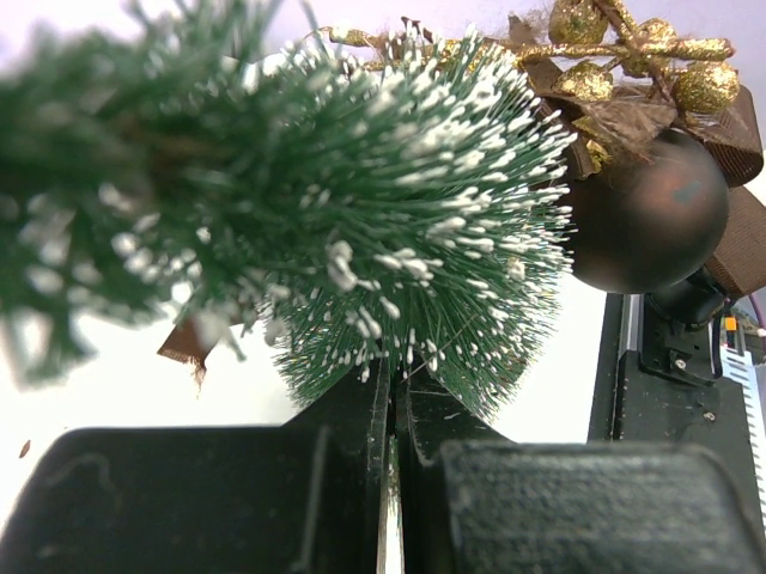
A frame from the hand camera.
Input: How far forward is the gold bauble near <706, 89>, measured from the fingertips along where the gripper points, in centimetres? Answer in JSON.
Output: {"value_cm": 3.6}
Input: Do we move right or left to line up with the brown bauble near <650, 218>? Answer in JSON.
Output: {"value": "right"}
Input: How far in front of the tool tip does the brown bauble near <650, 218> sit along the tool axis, ignoring sideways offset, in centimetres? Answer in JSON.
Output: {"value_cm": 0.9}
Input: Quick one: is the gold bauble near <706, 89> leftward of the tool tip? Answer in JSON.
Output: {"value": false}
